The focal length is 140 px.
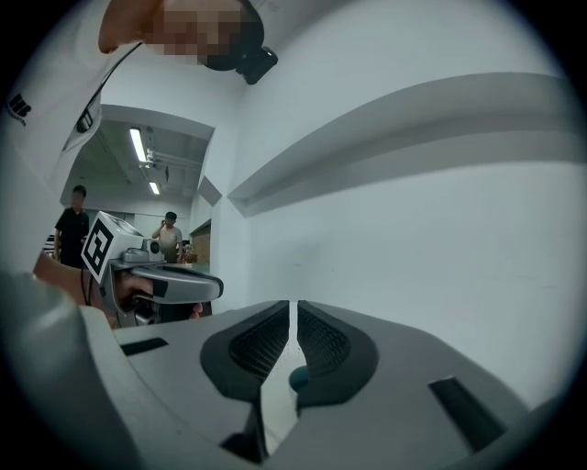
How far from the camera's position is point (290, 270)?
25.16 inches

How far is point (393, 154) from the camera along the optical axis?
0.33 metres

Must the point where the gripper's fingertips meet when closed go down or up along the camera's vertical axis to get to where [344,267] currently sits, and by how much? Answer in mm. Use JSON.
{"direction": "down", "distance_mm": 69}

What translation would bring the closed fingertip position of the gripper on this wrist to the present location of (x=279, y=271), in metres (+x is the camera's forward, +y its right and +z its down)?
(0.593, -0.060, 0.154)

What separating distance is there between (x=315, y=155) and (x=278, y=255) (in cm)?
50.1

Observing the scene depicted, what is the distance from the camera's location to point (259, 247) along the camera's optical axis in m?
0.86

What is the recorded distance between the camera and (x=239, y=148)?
0.86 metres

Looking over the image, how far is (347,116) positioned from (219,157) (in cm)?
100.1

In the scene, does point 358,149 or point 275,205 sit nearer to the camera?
point 358,149

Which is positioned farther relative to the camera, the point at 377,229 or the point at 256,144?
the point at 256,144

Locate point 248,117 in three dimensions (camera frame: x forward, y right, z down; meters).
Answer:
(0.847, -0.335, -0.867)

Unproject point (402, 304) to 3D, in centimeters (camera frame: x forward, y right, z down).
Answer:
(29.6, 30.6, 20.2)

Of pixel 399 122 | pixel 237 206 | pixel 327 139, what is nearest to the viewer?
pixel 399 122

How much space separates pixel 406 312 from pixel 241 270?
1.02m

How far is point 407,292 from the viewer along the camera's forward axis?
291 mm

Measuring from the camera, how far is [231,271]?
96.5 centimetres

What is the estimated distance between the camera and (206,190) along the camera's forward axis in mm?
1027

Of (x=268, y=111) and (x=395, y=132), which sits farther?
(x=268, y=111)

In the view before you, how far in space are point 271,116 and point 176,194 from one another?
20.721 feet

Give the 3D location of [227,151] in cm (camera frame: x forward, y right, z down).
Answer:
(97.4, -52.5, -65.2)

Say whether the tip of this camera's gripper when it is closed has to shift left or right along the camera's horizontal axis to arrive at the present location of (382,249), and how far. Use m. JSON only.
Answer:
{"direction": "right", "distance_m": 0.268}

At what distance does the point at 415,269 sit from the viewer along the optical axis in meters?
0.28

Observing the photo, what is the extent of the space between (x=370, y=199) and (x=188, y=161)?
3.55 meters

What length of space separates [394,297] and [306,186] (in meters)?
0.52

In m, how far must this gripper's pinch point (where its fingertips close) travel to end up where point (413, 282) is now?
0.38

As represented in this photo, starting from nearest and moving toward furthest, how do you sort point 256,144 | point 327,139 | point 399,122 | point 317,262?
point 399,122
point 327,139
point 317,262
point 256,144

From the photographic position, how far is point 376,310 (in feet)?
1.14
